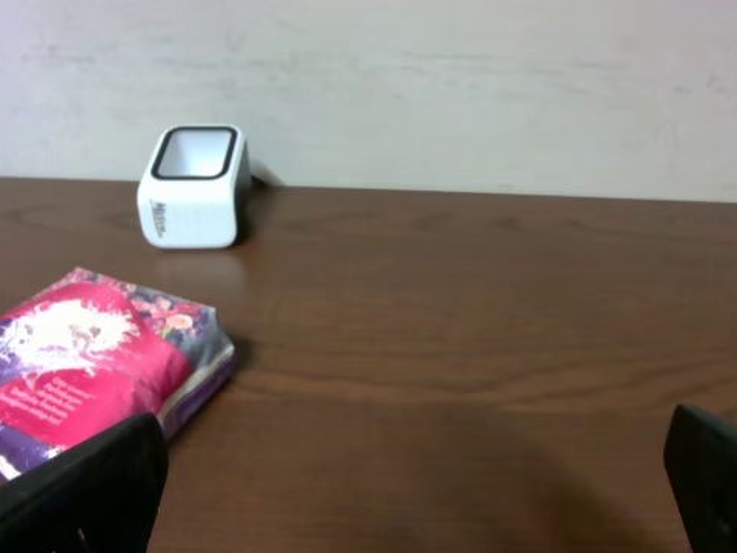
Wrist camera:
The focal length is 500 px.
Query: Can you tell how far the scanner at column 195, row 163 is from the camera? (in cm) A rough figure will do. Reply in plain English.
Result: The scanner at column 195, row 163 is at a depth of 49cm.
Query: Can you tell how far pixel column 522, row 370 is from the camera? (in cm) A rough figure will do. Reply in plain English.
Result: The scene depth at pixel column 522, row 370 is 34cm.
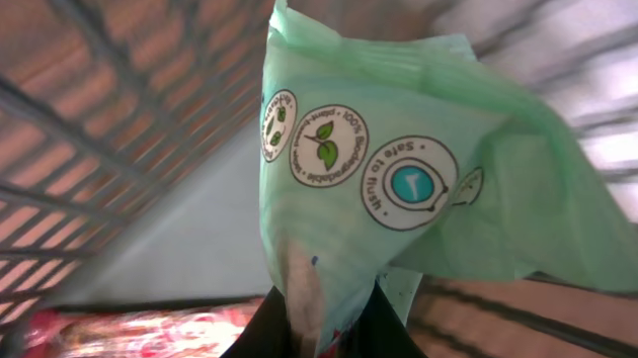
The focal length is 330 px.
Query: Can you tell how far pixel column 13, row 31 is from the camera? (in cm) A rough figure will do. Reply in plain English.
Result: Pixel column 13, row 31 is at a depth of 10cm.
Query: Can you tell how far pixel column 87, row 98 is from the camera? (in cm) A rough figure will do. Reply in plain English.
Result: The scene depth at pixel column 87, row 98 is 14cm.
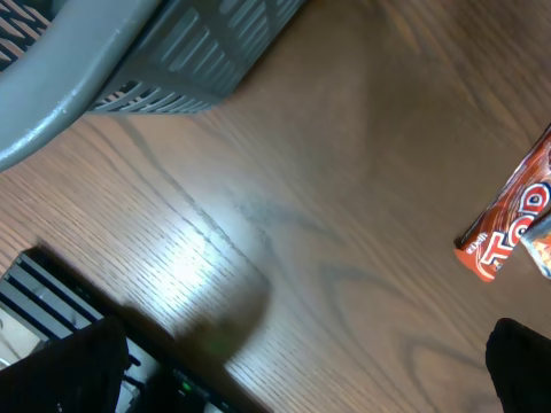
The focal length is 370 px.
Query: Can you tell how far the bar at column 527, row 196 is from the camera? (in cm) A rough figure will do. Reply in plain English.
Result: The bar at column 527, row 196 is at a depth of 32cm.
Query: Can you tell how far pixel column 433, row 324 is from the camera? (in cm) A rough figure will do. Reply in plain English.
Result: The scene depth at pixel column 433, row 324 is 37cm.
